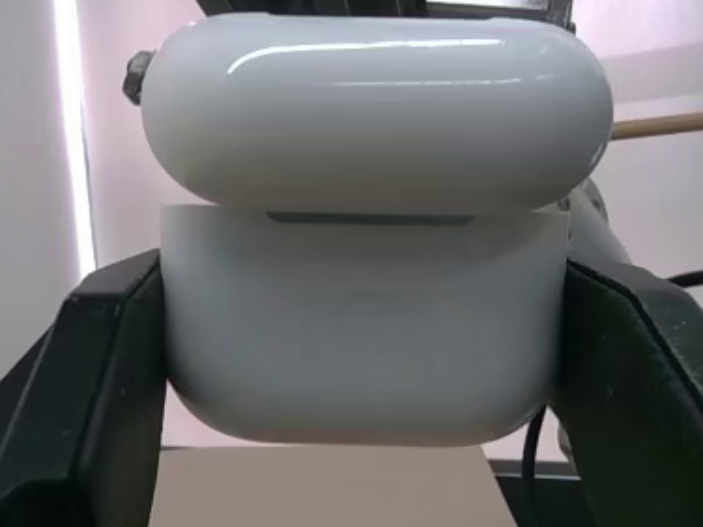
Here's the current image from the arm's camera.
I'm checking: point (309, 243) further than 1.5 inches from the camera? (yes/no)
Yes

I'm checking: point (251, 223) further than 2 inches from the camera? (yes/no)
Yes

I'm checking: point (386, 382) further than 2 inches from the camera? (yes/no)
Yes

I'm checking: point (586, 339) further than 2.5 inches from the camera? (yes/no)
Yes

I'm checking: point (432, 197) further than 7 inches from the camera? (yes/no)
No

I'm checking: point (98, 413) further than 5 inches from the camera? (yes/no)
No

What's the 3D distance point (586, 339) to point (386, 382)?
0.9 inches

